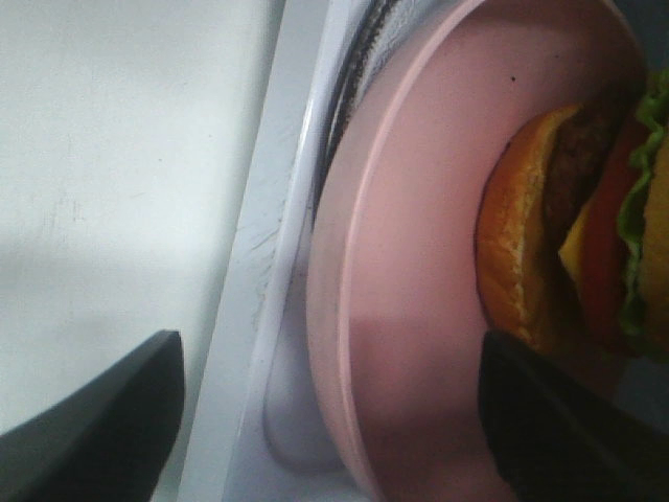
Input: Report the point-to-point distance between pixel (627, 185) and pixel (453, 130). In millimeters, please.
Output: 61 mm.
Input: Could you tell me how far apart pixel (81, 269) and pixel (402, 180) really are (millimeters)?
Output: 112 mm.
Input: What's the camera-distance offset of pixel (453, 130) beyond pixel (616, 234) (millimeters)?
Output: 30 mm.
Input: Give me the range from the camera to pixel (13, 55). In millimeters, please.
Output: 152 mm.
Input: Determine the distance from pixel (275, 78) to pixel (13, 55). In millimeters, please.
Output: 77 mm.
